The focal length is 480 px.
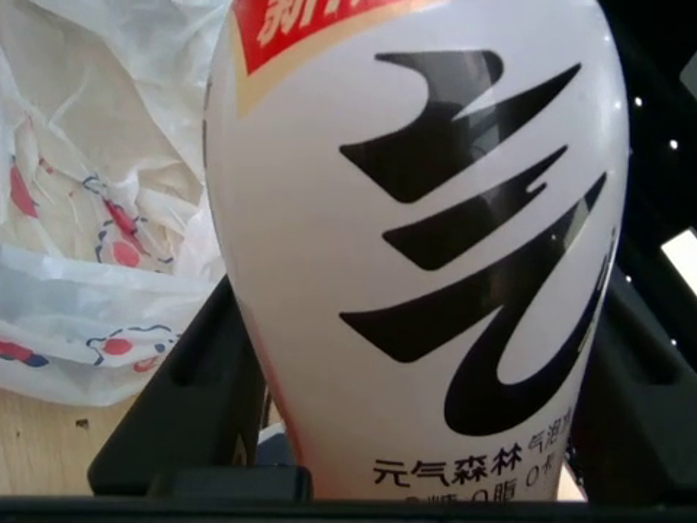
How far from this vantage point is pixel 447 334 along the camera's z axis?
0.214ft

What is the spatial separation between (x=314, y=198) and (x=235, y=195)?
1.3 centimetres

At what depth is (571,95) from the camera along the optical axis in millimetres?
59

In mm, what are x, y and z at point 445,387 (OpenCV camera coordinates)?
(14, 18, 69)

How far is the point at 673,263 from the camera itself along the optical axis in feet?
11.028

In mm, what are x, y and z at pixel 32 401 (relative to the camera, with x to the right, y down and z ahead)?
(-111, 50, 173)

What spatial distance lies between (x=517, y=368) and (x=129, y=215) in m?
0.305

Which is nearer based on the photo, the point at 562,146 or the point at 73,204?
the point at 562,146

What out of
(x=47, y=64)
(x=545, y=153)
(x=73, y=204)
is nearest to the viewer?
(x=545, y=153)

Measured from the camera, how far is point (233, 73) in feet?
0.216

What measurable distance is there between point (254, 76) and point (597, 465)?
0.086 meters

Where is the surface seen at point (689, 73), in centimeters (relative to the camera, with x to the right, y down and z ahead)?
(193.1, -106.8, 257.8)

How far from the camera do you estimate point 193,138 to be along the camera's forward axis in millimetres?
375

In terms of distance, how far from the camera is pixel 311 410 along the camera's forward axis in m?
0.076

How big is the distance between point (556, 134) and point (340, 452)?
0.058 m

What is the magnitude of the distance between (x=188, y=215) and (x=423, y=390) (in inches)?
12.88

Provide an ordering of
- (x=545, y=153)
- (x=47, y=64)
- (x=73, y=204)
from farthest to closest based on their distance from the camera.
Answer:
(x=47, y=64), (x=73, y=204), (x=545, y=153)

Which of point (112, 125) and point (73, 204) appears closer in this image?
point (73, 204)

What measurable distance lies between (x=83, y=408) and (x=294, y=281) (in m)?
0.168

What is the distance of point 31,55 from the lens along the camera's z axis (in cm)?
29.9

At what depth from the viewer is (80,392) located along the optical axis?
175 mm

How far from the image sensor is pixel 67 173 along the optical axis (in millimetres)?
279

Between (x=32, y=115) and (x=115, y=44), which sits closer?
(x=32, y=115)
